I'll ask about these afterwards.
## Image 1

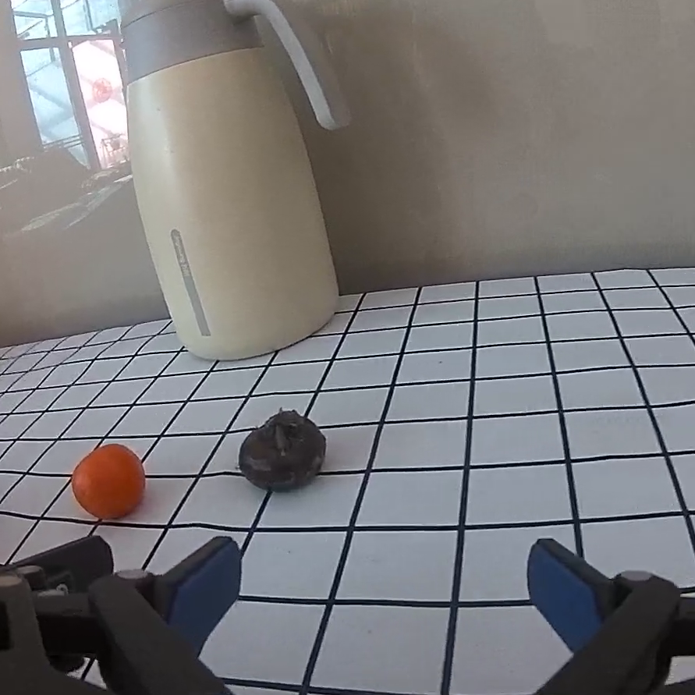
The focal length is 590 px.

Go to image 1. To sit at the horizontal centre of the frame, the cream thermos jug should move right.
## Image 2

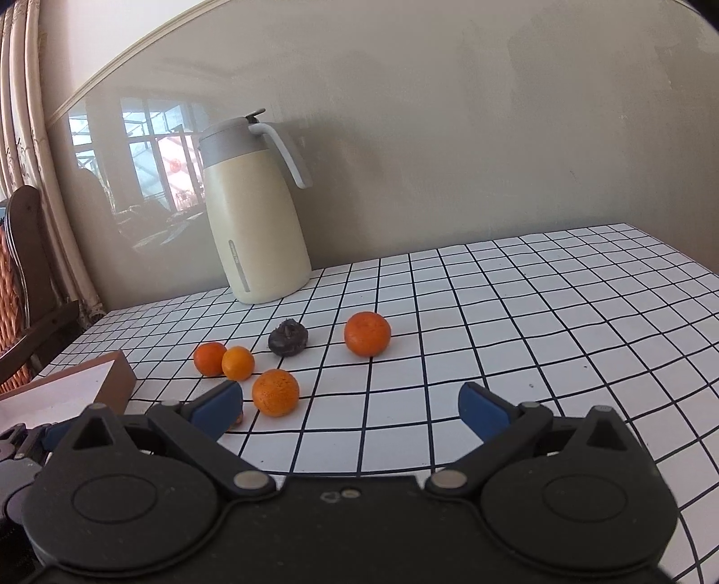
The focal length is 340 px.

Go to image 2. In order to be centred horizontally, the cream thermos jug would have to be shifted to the right.
